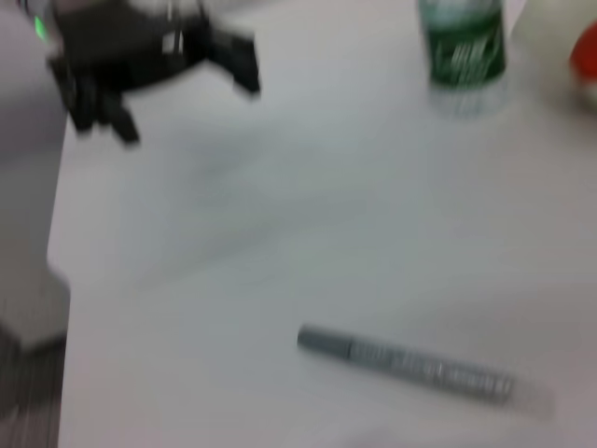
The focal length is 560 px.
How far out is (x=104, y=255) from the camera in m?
0.411

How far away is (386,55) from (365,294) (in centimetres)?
26.6

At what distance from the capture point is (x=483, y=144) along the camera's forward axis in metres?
0.385

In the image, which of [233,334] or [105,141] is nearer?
[233,334]

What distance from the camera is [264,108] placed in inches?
19.50

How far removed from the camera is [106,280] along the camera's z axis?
0.391m

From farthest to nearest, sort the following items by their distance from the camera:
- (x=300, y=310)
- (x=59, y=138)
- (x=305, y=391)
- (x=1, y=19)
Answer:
(x=59, y=138)
(x=1, y=19)
(x=300, y=310)
(x=305, y=391)

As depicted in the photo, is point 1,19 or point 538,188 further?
point 1,19

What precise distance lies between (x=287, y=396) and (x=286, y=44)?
390 millimetres

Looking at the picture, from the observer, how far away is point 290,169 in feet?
1.391

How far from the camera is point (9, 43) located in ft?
2.402

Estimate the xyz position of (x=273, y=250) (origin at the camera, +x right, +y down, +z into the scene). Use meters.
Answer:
(-0.020, 0.016, 0.367)

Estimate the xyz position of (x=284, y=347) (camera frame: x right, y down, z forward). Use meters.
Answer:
(-0.011, 0.067, 0.311)

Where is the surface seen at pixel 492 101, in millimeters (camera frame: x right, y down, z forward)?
(137, -90, 414)

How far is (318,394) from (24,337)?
3.278 feet

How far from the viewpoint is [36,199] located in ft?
2.926

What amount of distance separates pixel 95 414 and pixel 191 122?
0.917 ft

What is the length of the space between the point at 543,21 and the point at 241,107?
25.2 centimetres

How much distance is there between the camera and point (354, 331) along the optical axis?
306 millimetres

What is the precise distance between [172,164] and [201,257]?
0.122m

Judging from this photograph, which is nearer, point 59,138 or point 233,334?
point 233,334

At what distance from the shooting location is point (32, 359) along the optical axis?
1.352 metres

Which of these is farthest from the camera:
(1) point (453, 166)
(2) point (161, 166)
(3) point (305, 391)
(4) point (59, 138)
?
(4) point (59, 138)
